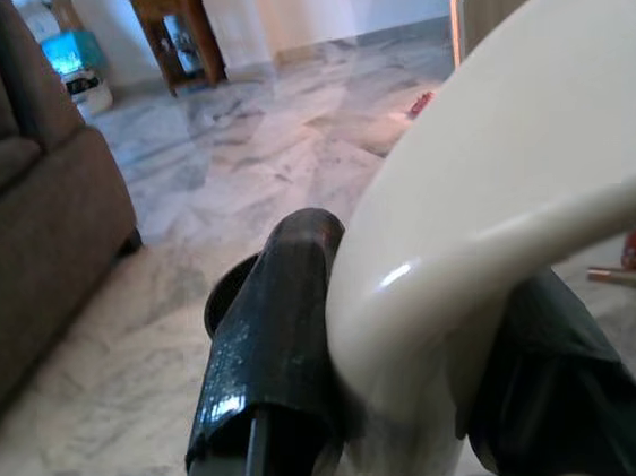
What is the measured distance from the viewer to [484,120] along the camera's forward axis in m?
0.071

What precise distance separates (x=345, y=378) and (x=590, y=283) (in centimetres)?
111.0

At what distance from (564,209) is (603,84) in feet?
0.063

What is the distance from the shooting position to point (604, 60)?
62mm

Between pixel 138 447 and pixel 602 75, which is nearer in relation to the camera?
pixel 602 75

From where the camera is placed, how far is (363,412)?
0.064m

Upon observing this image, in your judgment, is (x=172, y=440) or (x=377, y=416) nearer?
(x=377, y=416)

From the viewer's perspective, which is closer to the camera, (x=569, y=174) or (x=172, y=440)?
(x=569, y=174)

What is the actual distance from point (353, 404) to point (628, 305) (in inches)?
42.56

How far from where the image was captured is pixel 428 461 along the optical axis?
7.3 cm

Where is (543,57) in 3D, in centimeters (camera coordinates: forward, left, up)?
(6.9, -3.4, 2.8)

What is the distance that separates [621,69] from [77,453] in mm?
1209

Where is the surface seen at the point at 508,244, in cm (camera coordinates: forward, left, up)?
(6.1, -2.6, -0.1)

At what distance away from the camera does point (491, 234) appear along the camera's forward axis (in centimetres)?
6.2

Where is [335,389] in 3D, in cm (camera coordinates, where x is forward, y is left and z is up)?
(6.4, -0.2, -2.1)

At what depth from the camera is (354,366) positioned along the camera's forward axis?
64 millimetres

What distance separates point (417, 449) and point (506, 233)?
0.036 metres

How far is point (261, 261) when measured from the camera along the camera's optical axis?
78 millimetres

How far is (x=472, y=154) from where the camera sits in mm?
70

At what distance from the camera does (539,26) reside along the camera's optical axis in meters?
0.072

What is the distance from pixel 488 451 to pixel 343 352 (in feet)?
0.093
